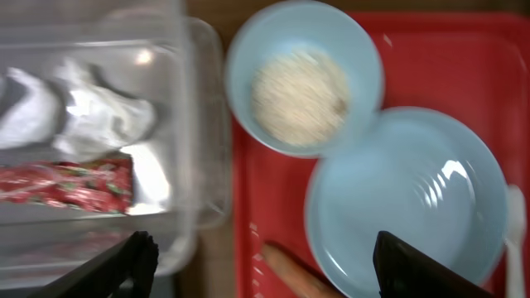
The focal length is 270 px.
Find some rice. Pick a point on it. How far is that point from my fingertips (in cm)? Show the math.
Where the fingertips would meet: pixel (262, 245), depth ≈ 9.5 cm
Rice: pixel (301, 92), depth ≈ 24.2 cm
Ahead = object depth - fingertip depth = 24.2 - 9.5 = 14.7 cm
Right of the fingertips ≈ 3.3 cm
Down from the fingertips ≈ -8.6 cm
Total distance = √(ahead² + right² + down²) = √(14.7² + 3.3² + (-8.6)²) = 17.3 cm
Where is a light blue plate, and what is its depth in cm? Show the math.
Location: (415, 186)
Opposite edges: (305, 213), (505, 187)
Size in pixels = √((505 - 305)² + (213 - 187)²) = 202 px
Actual size ≈ 18.7 cm
Distance from the camera = focal length · actual size / size in pixels = 270 · 18.7 / 202 = 25.0 cm
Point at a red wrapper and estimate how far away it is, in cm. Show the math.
Location: (89, 186)
Opposite edges: (66, 162), (66, 207)
Size in pixels = 207 - 162 = 45 px
Actual size ≈ 4.1 cm
Distance from the camera = focal length · actual size / size in pixels = 270 · 4.1 / 45 = 24.6 cm
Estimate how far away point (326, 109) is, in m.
0.239
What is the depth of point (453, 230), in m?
0.258
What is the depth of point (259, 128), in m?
0.230
